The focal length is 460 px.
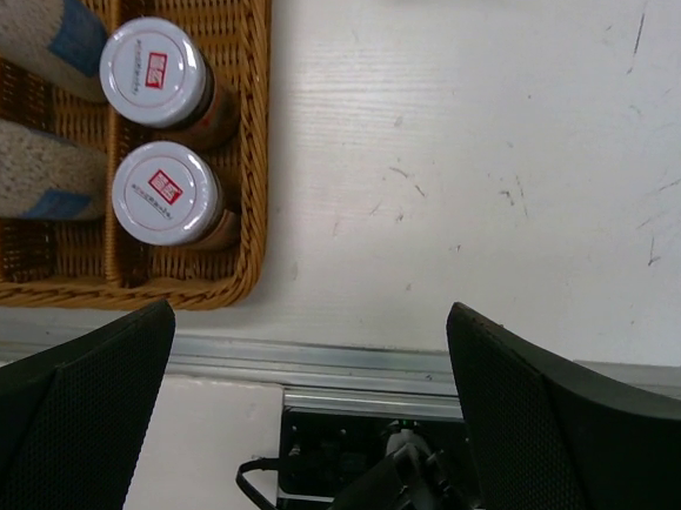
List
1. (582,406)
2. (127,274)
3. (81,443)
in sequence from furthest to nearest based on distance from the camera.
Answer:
(127,274) → (81,443) → (582,406)

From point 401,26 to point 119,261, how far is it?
0.277m

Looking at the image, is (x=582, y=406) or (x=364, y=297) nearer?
(x=582, y=406)

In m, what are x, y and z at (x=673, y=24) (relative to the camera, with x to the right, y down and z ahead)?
(0.253, -0.176, 0.356)

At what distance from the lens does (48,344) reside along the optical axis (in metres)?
0.380

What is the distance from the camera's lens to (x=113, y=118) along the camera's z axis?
12.27 inches

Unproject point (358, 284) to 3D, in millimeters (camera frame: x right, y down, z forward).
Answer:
(14, 24, 371)

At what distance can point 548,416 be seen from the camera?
3.19 inches

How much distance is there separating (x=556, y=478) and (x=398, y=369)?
0.984ft

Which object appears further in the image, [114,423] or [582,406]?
[114,423]

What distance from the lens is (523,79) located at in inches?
14.21

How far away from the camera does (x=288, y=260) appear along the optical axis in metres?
0.372

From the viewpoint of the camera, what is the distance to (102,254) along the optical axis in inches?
14.57

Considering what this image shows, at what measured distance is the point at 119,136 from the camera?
31.7 centimetres

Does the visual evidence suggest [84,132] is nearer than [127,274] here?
No

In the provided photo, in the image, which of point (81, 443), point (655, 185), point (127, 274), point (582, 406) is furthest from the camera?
point (655, 185)

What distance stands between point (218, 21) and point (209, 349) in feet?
0.865

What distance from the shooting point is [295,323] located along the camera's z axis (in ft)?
1.225

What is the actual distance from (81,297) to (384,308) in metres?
0.223

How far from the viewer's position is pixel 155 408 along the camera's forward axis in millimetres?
374

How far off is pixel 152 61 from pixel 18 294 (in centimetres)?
19.2

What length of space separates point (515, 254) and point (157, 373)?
30.3 centimetres

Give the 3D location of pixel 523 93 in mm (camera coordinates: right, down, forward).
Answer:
(142, -126, 361)
